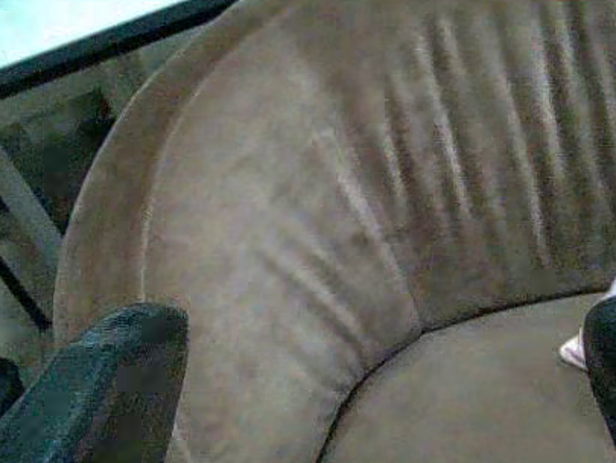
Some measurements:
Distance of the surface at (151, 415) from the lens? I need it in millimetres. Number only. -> 85
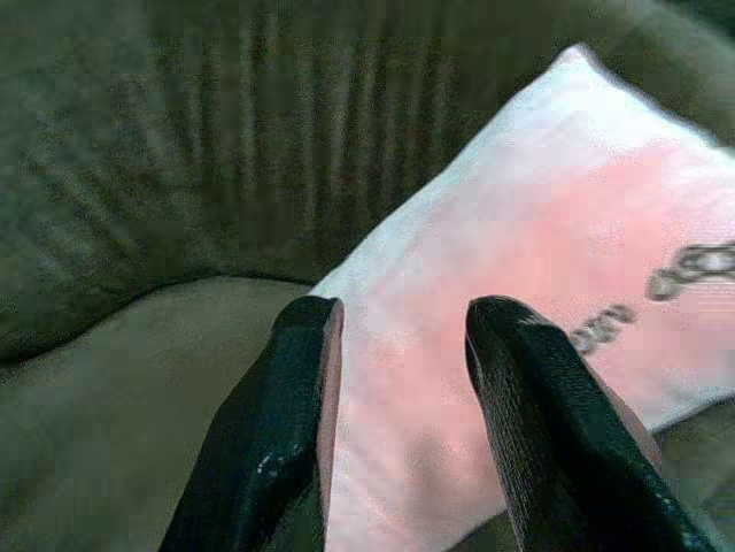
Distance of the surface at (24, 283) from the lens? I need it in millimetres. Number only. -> 457
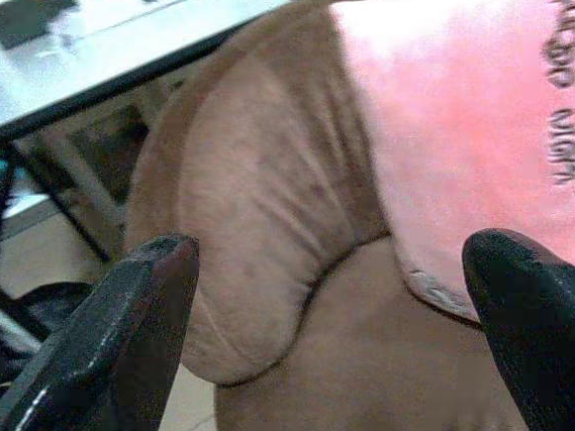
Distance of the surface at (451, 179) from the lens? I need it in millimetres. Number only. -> 370
